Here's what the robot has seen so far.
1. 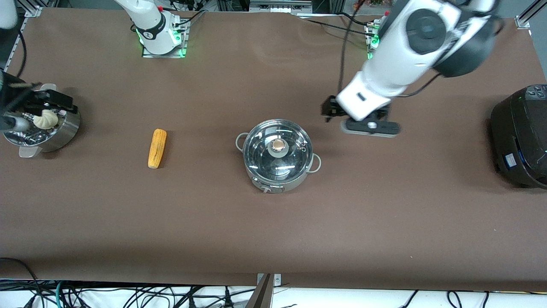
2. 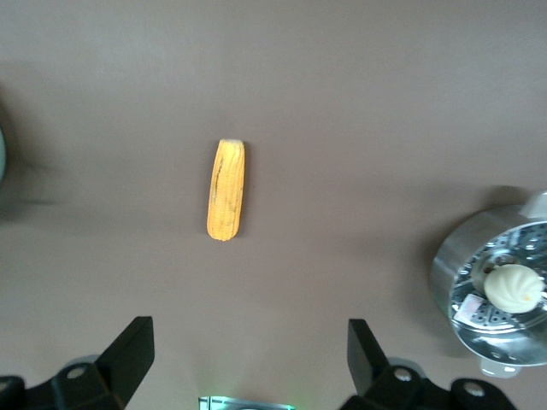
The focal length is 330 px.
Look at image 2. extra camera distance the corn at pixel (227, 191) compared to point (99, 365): 37.5 cm
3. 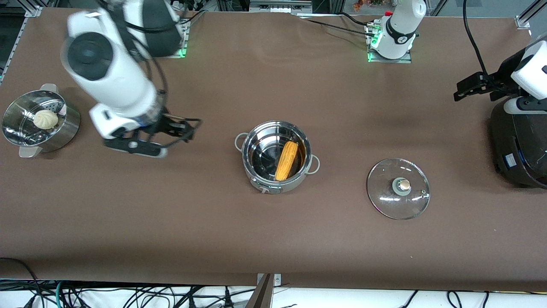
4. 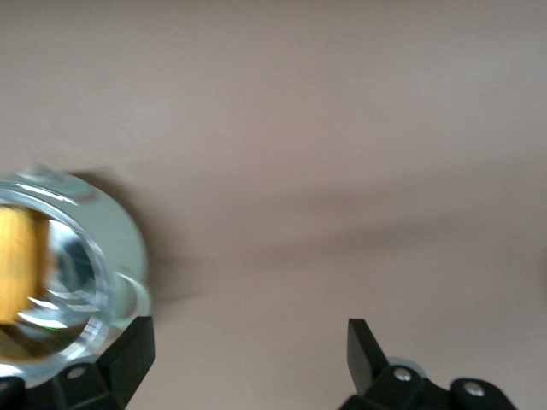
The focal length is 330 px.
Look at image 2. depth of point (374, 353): 11.8 cm
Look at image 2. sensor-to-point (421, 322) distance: 58.2 cm
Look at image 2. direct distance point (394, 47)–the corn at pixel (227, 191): 31.0 cm
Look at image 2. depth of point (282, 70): 47.5 cm
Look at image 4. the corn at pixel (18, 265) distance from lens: 42.6 cm
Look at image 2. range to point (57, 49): 48.5 cm
